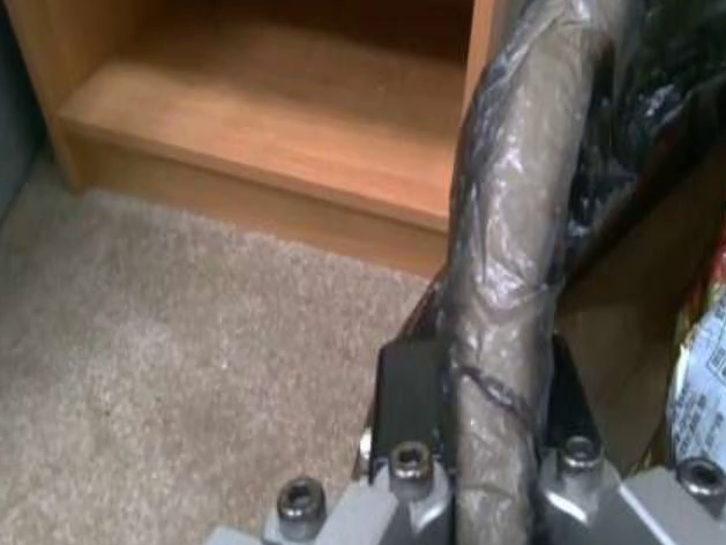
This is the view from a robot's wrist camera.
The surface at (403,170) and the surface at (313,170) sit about 82 mm from each other.
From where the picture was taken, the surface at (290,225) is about 554 mm away.
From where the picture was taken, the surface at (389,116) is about 567 mm away.
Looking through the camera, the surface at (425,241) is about 517 mm away.
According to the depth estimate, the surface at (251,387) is 464 mm from the camera.
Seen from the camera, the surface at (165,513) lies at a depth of 406 mm.
